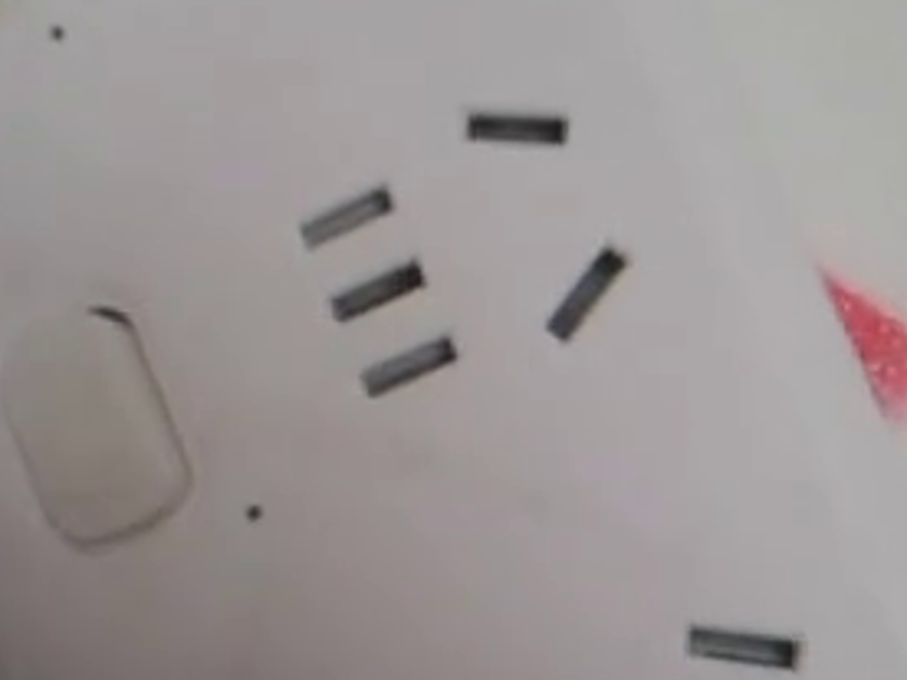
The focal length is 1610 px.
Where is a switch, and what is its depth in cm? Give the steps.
Position in the image: (93, 425)
Edges: (47, 317), (134, 534)
Apparent span = sqrt((134 - 47)^2 + (534 - 317)^2) = 234 px
Physical span ≈ 2.0 cm
Depth = focal length * physical span / apparent span = 1610 * 2.0 / 234 = 13.8 cm
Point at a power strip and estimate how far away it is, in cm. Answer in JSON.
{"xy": [530, 487], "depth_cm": 13.0}
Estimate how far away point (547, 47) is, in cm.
13.1
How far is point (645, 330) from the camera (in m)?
0.13
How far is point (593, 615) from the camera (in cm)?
12.9
